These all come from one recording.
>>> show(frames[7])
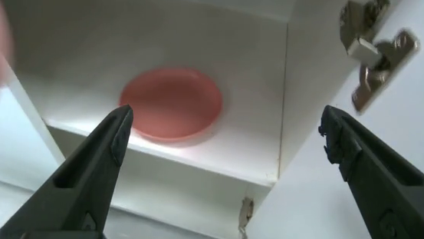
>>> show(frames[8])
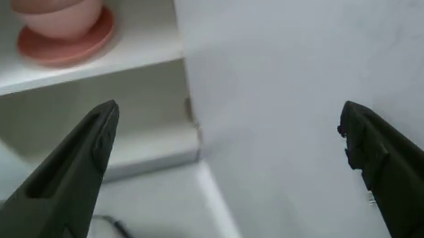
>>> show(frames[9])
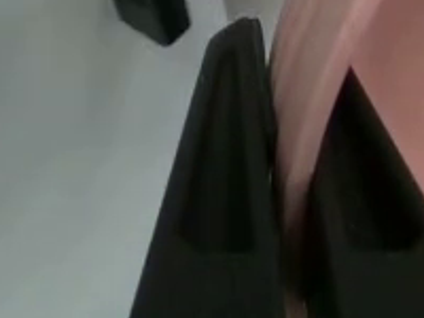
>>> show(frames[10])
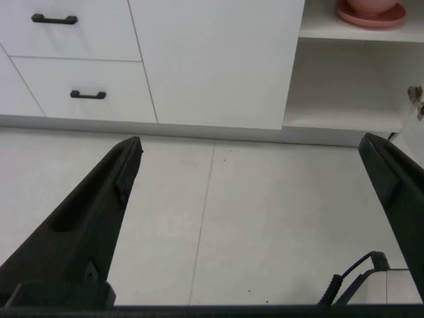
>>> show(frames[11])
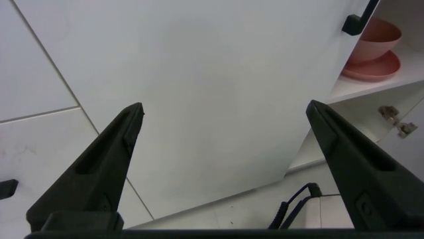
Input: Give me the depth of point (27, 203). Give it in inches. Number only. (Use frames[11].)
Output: 12.5
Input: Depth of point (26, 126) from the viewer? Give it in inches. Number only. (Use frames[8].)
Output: 28.3
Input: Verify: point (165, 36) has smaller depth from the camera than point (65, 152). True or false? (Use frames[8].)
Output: False
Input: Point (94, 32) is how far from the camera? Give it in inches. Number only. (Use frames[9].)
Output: 7.1
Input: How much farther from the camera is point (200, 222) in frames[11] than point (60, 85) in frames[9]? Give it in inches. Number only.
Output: 18.4
